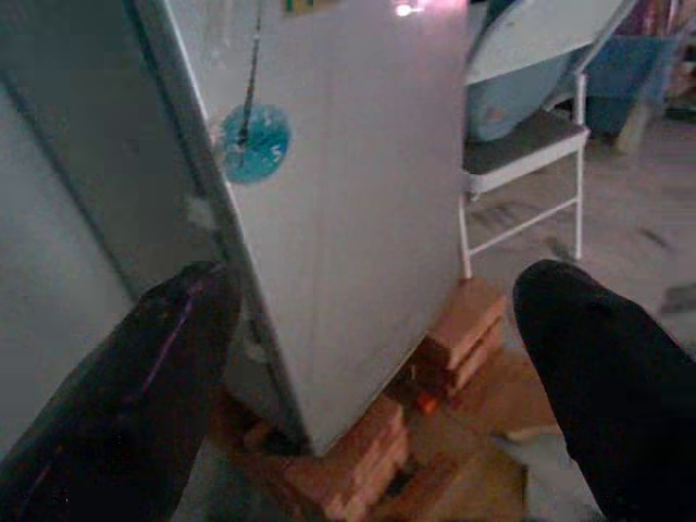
Between the spot at pixel column 494, row 364 and the spot at pixel column 235, row 146, which is at greater depth? -> spot at pixel column 494, row 364
Is it the case that the spot at pixel column 513, row 153 lies farther from the camera than the spot at pixel column 608, row 479? Write 1 for yes and 0 for no. -> 1
For this image, is the spot at pixel column 164, row 501 less than 20 centimeters away from the camera? Write 1 for yes and 0 for no. -> 1
i need the depth for the spot at pixel column 169, row 496
(Unit: centimetres) Just the number. -> 6.8
Say the depth of the spot at pixel column 301, row 170. (Unit: centimetres) Just the number. -> 43.5
What distance is there between the spot at pixel column 513, row 153 and the spot at pixel column 494, row 364, in centimetres? Just the number. -> 46.2
Let me check the distance from the spot at pixel column 169, row 496 to the spot at pixel column 608, row 479. (Unit: centimetres) Just the number. -> 6.9
